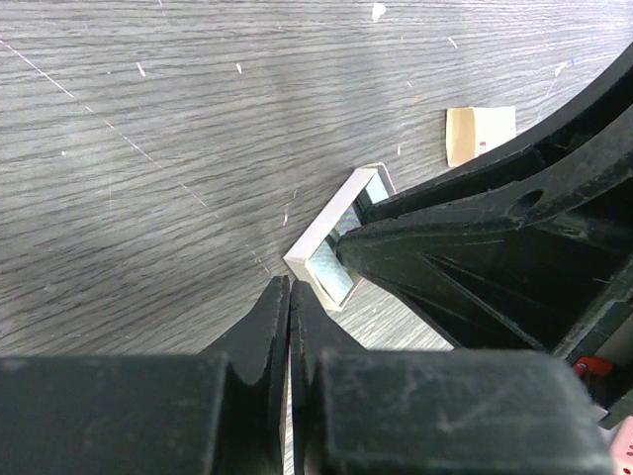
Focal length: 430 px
the surface at (x=394, y=63) depth value (centimetres): 20.3
the surface at (x=586, y=194) depth value (centimetres): 8.9
the surface at (x=432, y=43) depth value (centimetres): 22.4
the surface at (x=412, y=202) depth value (centimetres): 16.2
the surface at (x=524, y=275) depth value (centimetres): 12.3
the surface at (x=197, y=170) depth value (centimetres): 13.7
est. distance the surface at (x=524, y=275) to the surface at (x=197, y=170) (centimetres): 10.3
the surface at (x=272, y=137) range from camera (centimetres): 15.7
